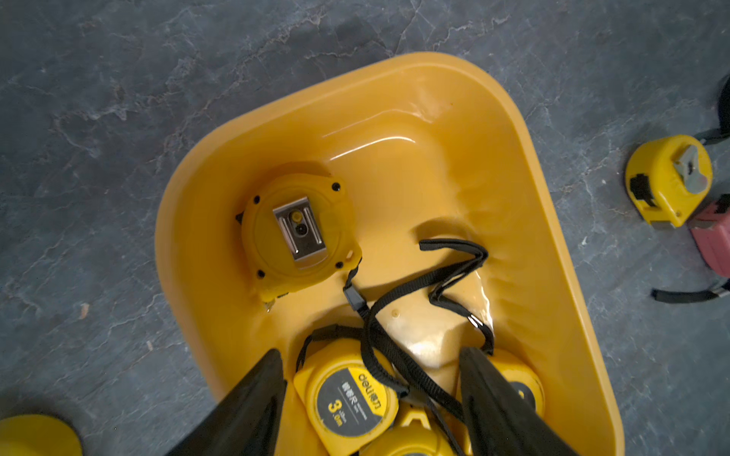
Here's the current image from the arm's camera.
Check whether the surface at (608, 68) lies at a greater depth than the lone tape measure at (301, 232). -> Yes
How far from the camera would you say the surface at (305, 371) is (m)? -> About 0.150 m
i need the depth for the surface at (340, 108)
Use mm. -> About 118 mm
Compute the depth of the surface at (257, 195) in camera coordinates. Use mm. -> About 139 mm
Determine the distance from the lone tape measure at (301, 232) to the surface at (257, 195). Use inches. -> About 1.2 in
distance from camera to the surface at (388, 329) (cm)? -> About 17.4 cm
